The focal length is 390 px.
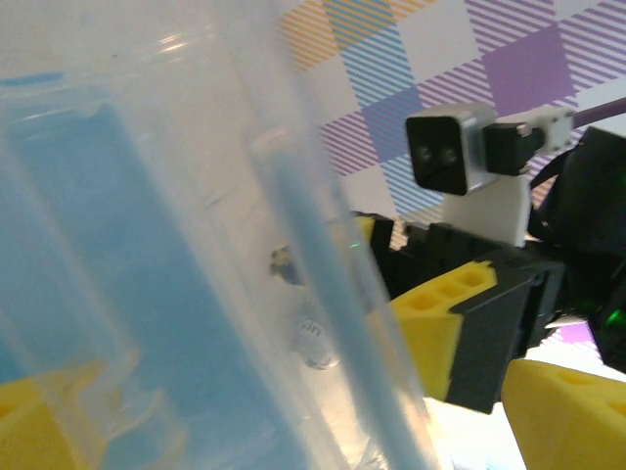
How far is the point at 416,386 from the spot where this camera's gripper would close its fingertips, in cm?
6.8

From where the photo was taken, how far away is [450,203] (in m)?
0.217

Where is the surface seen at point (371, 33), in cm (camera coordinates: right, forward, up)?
(9.1, 54.7, 29.0)

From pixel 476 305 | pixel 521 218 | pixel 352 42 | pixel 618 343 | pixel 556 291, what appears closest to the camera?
pixel 476 305

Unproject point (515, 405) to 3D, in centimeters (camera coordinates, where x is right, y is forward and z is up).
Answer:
(4.9, 8.9, -4.0)

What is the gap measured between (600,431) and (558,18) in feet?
1.814

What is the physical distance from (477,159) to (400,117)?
0.408 metres

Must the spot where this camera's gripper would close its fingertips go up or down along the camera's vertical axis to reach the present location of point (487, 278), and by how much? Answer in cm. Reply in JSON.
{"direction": "up", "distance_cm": 1.8}

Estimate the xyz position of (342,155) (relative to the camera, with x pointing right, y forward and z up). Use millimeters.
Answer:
(57, 622, 131)

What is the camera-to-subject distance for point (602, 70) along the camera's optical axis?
45.7 cm

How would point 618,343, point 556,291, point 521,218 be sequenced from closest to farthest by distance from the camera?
1. point 556,291
2. point 521,218
3. point 618,343

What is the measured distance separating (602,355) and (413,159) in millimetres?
160

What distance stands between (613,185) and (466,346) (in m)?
0.137

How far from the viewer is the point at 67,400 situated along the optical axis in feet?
0.250

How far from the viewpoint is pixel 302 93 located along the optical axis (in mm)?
614

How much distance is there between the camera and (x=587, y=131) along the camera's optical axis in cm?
21.4

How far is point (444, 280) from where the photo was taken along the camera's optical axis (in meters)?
0.155

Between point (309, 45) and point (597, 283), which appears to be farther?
point (309, 45)

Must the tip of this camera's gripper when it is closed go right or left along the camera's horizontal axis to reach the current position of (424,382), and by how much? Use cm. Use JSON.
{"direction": "right", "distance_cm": 4.3}

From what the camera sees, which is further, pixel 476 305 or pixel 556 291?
pixel 556 291

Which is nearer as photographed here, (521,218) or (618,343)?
(521,218)

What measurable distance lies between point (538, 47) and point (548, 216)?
364 millimetres

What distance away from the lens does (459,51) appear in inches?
20.06

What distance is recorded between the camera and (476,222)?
0.207m

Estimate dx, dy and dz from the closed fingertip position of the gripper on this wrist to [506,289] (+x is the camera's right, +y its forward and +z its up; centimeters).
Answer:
(7.3, 5.0, 1.5)

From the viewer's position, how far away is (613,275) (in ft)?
0.723

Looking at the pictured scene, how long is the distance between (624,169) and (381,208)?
1.408 ft
